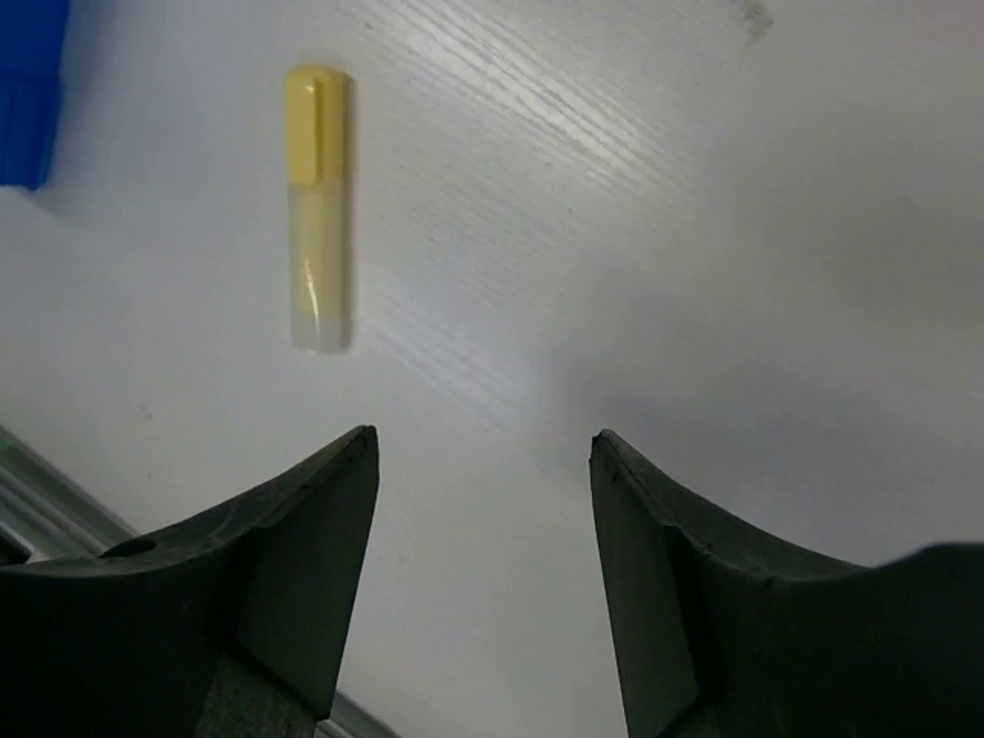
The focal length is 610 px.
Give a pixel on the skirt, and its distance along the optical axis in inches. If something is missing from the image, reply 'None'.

None

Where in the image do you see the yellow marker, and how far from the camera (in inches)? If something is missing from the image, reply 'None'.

[319, 206], 9.7 inches

